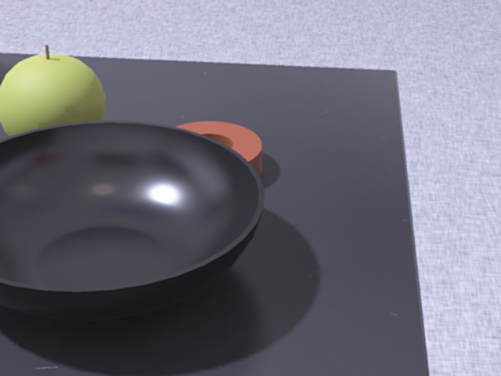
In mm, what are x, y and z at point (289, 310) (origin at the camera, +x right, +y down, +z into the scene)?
(21, 65, 542)

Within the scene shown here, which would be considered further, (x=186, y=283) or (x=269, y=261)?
(x=269, y=261)

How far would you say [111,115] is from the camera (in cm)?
74.8

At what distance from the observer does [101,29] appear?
126.64 inches

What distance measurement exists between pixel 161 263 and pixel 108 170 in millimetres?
88

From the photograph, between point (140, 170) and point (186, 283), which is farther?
point (140, 170)

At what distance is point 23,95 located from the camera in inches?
25.65

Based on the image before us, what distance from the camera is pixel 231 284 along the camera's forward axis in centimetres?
56.2

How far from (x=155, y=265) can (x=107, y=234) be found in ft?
0.146

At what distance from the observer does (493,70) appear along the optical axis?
2966 mm

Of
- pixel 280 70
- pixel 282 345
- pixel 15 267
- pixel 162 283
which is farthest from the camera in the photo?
pixel 280 70

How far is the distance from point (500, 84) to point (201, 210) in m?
2.411

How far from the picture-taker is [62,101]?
2.138ft

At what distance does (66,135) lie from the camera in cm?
62.6

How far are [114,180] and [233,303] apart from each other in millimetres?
129

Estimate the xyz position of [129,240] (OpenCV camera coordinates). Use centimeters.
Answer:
(-7.0, 3.1, 59.2)

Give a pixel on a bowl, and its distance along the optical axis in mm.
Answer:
(119,217), 613 mm

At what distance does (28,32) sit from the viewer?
318.5cm
